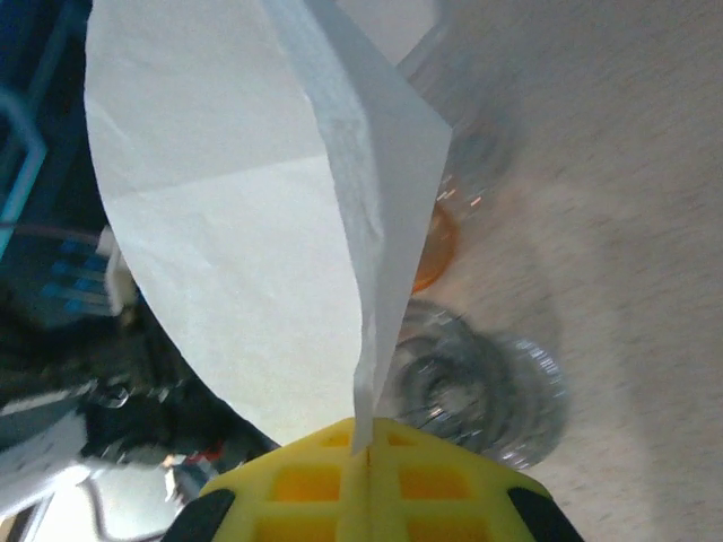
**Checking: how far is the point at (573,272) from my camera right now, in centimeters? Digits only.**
36.1

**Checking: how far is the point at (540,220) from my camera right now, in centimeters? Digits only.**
38.7

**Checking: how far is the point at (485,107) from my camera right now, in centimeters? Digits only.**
44.6

